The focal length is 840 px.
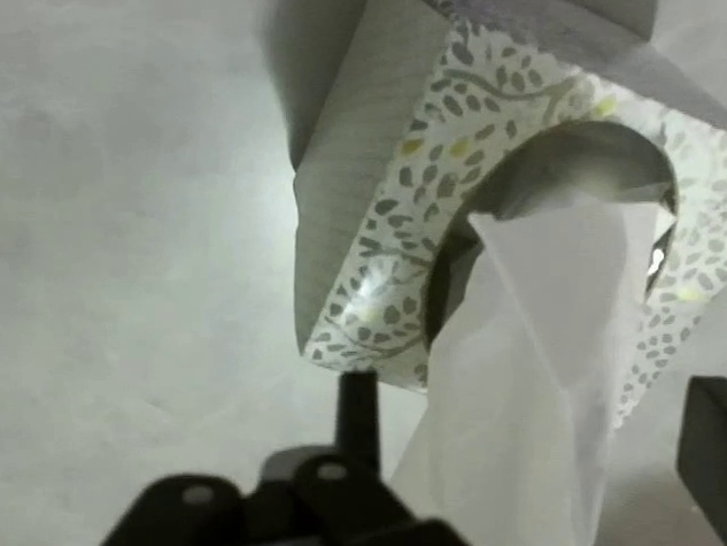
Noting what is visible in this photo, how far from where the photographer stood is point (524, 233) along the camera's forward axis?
193 mm

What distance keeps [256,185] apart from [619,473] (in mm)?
266

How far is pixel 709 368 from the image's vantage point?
43.6 cm

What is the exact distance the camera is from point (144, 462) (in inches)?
17.67

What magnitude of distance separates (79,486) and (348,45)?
0.914 ft

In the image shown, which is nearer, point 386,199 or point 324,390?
point 386,199

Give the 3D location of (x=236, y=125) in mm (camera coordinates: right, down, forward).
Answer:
(-53, -60, 355)

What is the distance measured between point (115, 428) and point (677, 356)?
0.961 ft

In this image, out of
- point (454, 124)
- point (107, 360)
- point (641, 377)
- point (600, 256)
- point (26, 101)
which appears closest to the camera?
point (600, 256)

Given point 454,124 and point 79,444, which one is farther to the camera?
point 79,444

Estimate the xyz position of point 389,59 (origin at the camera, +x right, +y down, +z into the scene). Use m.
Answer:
(0.008, -0.063, 0.252)

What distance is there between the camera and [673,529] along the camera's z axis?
499 millimetres

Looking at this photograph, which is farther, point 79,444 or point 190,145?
point 79,444

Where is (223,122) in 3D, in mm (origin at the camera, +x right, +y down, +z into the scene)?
(-58, -62, 354)

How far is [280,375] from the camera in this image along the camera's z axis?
16.67 inches

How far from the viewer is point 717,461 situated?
0.148 metres

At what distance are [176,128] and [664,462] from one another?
32.1cm

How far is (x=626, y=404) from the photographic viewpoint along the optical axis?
10.72 inches

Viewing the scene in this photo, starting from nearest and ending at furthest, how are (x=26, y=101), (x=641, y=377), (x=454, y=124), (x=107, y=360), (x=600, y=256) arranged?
(x=600, y=256), (x=454, y=124), (x=641, y=377), (x=26, y=101), (x=107, y=360)

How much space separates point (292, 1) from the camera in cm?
33.1

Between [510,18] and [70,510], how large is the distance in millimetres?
370

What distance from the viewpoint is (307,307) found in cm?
25.7

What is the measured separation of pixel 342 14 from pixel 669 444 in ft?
0.967
